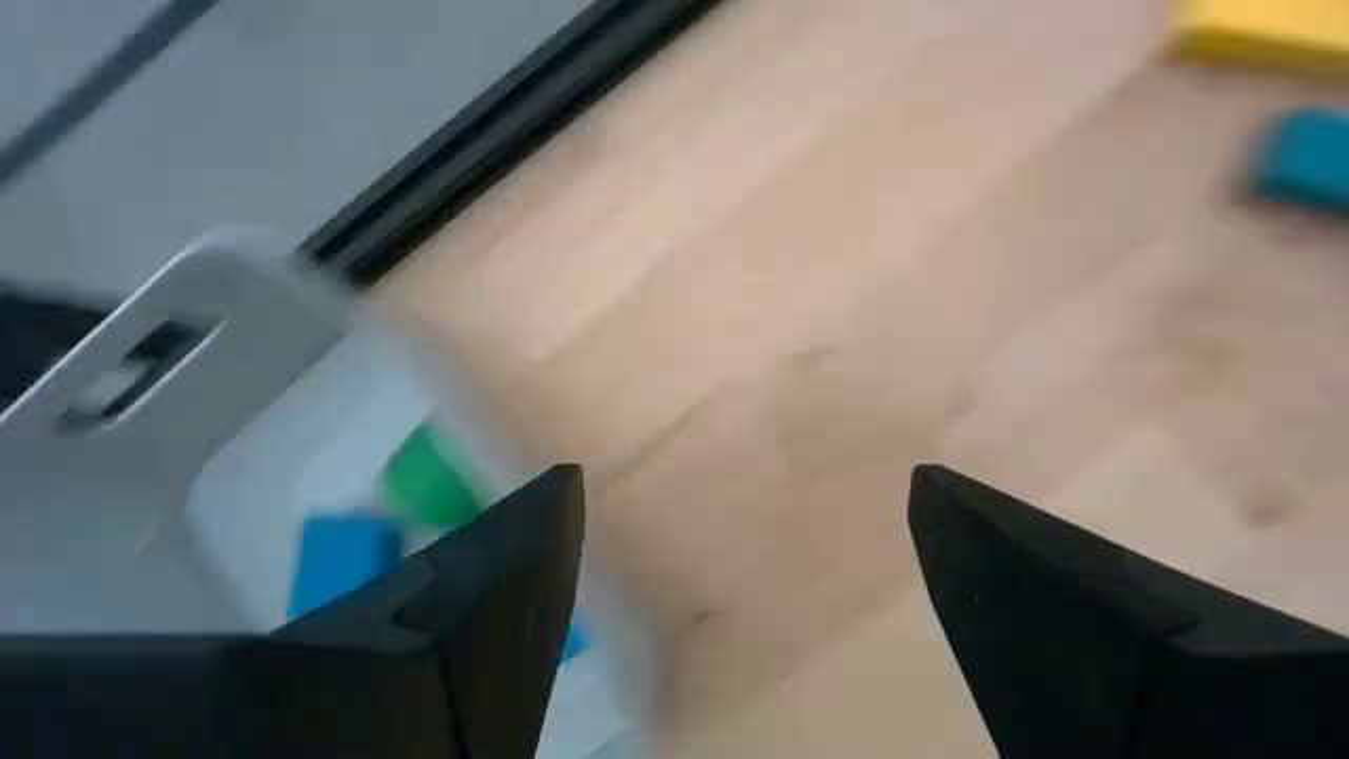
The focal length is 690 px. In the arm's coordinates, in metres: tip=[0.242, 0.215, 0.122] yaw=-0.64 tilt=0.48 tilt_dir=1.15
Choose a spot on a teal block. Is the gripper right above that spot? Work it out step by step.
Teal block: at (1303, 157)
Where the gripper would land: (753, 484)
Offset right in the image ≈ 0.170 m
Offset up in the image ≈ 0.099 m
Image right, in the arm's axes = (cos(yaw), sin(yaw)) = (cos(-0.64), sin(-0.64)) = (0.802, -0.597)
Image up, in the arm's axes = (-sin(yaw), cos(yaw)) = (0.597, 0.802)
Move = offset right × image right + offset up × image up = 0.170 × (0.802, -0.597) + 0.099 × (0.597, 0.802) = (0.195, -0.022) m
Target = tip + move = (0.242, 0.215) + (0.195, -0.022) = (0.437, 0.193) m
Length of the move = √(0.195² + (-0.022)²) = 0.196 m
Lined up (within 0.02 m)? 0.196 ≥ 0.02, so no
